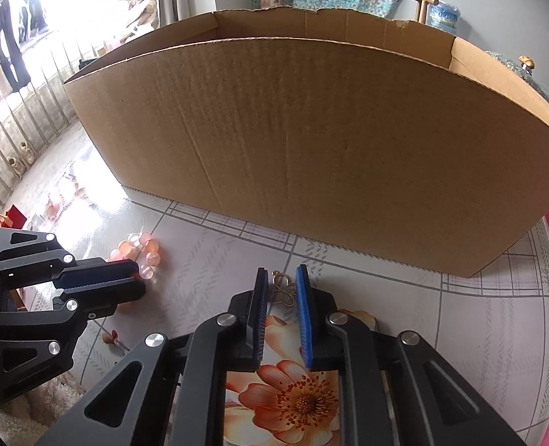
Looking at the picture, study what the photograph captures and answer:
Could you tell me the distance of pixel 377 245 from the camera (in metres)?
0.122

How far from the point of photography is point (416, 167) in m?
0.071

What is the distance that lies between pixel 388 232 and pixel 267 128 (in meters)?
0.076

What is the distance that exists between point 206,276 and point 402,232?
0.112 m

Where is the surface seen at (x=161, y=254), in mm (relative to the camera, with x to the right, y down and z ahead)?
(-77, 21, 146)

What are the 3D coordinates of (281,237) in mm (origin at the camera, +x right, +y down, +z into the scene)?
(4, 9, 147)

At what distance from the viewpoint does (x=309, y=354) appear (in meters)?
0.069

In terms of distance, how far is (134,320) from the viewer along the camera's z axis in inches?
4.73

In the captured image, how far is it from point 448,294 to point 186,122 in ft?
0.568

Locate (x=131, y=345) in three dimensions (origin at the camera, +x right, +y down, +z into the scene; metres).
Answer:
(-0.088, 0.075, 0.111)

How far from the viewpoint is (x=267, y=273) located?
0.117 metres

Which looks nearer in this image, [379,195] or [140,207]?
[379,195]

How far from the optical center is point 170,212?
0.166 meters

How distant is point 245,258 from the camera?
0.141 meters

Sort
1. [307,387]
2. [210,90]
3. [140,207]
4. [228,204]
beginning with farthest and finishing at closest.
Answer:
[140,207] > [228,204] > [307,387] > [210,90]

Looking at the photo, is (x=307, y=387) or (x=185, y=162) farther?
(x=185, y=162)

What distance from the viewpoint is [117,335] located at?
11.4 centimetres

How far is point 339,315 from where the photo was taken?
3.15 inches

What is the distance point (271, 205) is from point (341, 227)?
39 millimetres

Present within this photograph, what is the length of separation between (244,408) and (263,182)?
0.116m

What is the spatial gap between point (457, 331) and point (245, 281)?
0.441 ft

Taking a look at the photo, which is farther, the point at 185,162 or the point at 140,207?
the point at 140,207

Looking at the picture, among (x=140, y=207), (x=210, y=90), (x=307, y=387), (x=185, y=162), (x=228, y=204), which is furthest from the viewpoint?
(x=140, y=207)
